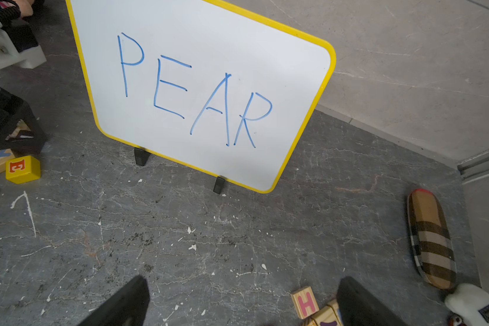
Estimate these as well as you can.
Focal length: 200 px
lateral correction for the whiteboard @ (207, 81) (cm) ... 5.0 left
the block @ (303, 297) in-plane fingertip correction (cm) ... 8.0 right, 19.0 down
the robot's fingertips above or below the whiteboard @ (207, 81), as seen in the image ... below
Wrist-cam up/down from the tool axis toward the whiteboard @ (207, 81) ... up
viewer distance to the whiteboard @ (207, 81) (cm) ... 24.0
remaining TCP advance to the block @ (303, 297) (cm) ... 11.7
